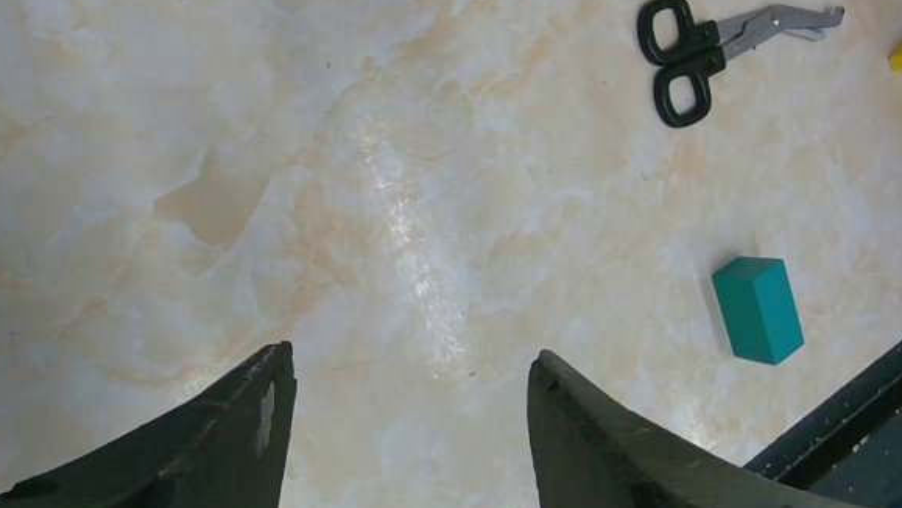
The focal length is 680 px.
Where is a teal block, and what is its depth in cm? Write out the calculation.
Position in the image: (759, 309)
Endpoints: (744, 255), (771, 364)
Span in the image = √((771 − 744)² + (364 − 255)²) = 112 px
True span ≈ 5.7 cm
Distance = focal length × true span ÷ span in the image = 680 × 5.7 ÷ 112 = 34.6 cm
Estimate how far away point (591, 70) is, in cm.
30.7
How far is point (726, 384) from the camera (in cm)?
36.4
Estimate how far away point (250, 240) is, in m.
0.248
